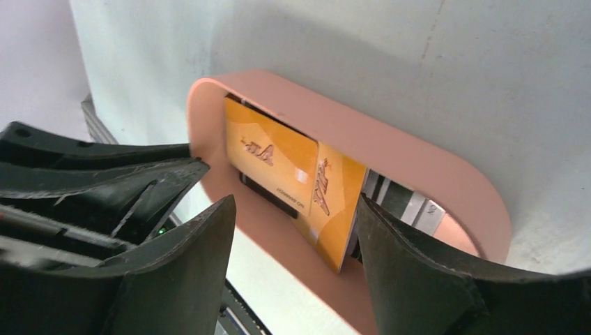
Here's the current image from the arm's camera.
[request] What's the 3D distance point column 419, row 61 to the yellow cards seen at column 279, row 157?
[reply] about 95 mm
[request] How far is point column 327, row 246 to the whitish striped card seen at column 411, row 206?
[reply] about 62 mm
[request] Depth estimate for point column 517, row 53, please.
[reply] about 104 mm
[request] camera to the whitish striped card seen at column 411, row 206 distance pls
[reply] about 141 mm
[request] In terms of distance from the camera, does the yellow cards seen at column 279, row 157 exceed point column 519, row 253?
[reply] yes
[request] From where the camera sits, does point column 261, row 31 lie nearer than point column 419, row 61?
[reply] no
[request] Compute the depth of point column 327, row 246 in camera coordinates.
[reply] about 183 mm
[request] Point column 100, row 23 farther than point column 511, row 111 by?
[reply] about 242 mm
